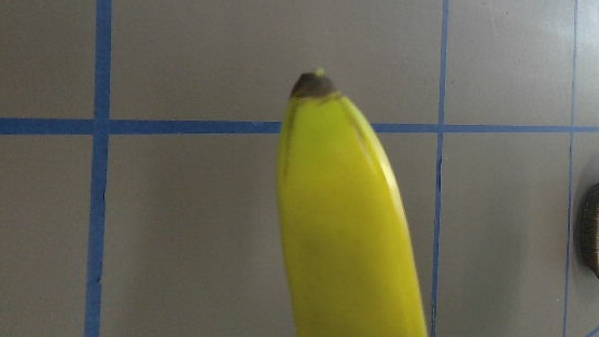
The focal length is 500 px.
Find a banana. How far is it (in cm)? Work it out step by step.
Location: (350, 270)
Edges: (281, 231), (403, 211)
Span in pixels = √((403 − 281)² + (231 − 211)²) = 124 px
Real span ≈ 3.4 cm
Depth = focal length × real span ÷ span in pixels = 500 × 3.4 ÷ 124 = 13.7 cm
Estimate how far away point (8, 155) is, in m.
0.297
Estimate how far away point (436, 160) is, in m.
0.598
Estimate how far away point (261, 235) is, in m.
0.426
